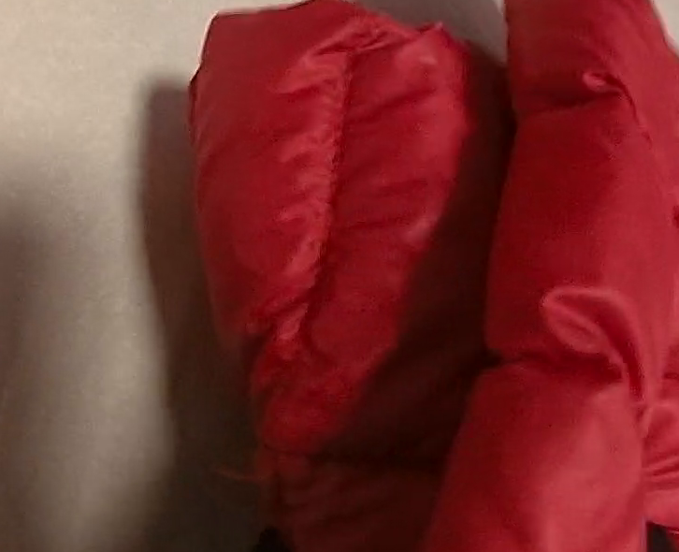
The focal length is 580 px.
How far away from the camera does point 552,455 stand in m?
0.06

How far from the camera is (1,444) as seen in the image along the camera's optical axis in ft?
0.33

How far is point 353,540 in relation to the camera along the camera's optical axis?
0.08 metres

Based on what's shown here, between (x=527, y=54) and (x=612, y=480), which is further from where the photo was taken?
(x=527, y=54)

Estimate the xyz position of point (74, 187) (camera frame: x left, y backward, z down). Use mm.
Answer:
(61, -119, -20)

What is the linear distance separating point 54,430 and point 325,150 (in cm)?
7.8

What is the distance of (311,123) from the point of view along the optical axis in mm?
94

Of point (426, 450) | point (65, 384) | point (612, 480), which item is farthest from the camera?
point (65, 384)

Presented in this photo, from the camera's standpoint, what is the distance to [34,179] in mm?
113

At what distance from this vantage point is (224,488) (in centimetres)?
12.8

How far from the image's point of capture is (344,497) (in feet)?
0.28

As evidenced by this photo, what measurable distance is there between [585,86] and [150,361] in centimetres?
10.4

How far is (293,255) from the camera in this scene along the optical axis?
91mm

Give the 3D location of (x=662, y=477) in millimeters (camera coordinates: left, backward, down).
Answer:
(-66, -101, 42)

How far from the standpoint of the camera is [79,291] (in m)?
0.12

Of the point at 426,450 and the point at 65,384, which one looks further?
the point at 65,384

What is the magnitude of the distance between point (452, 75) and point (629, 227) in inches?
1.77

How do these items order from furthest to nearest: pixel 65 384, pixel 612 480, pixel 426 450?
1. pixel 65 384
2. pixel 426 450
3. pixel 612 480

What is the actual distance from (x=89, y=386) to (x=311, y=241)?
0.201 feet

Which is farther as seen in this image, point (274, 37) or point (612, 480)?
point (274, 37)

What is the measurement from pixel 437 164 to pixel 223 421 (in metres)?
0.08

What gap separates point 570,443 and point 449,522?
0.02m

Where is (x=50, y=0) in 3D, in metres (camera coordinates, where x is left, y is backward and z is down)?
(0.076, -0.119, -0.068)
